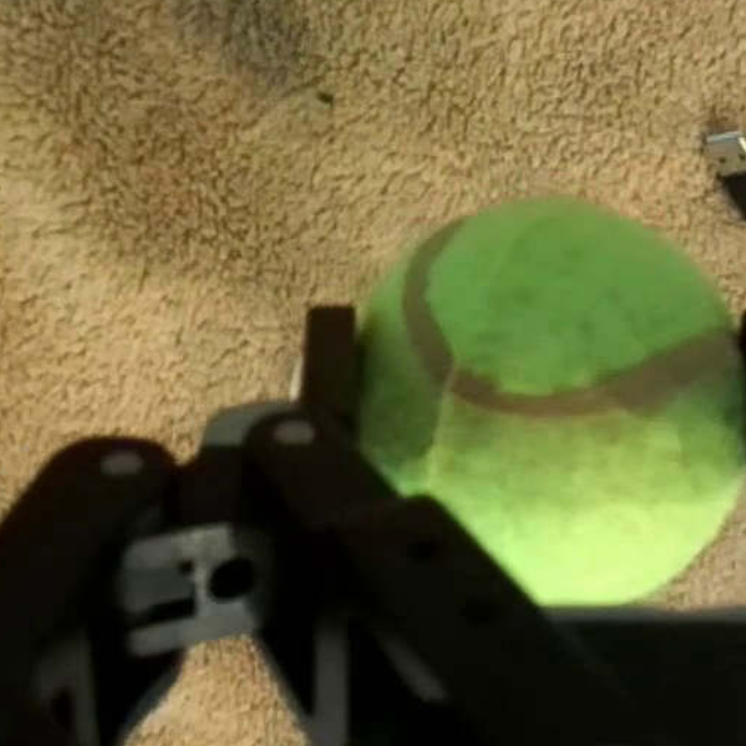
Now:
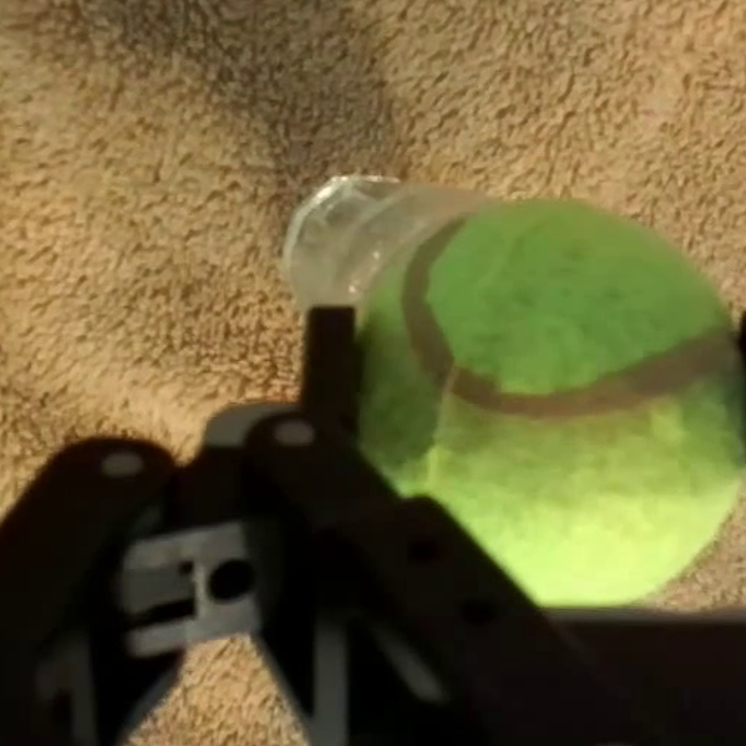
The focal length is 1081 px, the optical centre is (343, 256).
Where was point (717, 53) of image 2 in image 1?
[660, 200]
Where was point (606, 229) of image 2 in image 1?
moved
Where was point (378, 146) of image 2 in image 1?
hidden
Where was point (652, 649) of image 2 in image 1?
on the gripper
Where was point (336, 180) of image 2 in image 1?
hidden
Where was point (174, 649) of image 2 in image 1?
on the gripper
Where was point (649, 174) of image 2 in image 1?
hidden
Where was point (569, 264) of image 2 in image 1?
moved
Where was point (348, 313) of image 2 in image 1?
on the gripper
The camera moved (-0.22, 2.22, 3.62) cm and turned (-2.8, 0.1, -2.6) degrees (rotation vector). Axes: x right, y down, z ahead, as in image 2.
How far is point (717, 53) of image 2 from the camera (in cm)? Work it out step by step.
Same point in image 1: (660, 200)
Lens distortion: small
Corrected for the turn = (660, 200) rotated by (2.8, -0.1, 2.6) degrees = (662, 161)
Disparity in y = 161 - 53 = 108 px
Pixels from centre = 161 - 256 = -95 px
Depth = (focal length * move down - pixels from centre * move ahead) / disparity = (1081 * 2.22 - (-95) * 3.62) / 108 = (2399.82 - (-343.9)) / 108 = 2743.72 / 108 = 25.4 cm
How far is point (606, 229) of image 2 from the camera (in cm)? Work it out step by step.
Same point in image 1: it moved, so can't triangulate
Depth: about 15.4 cm
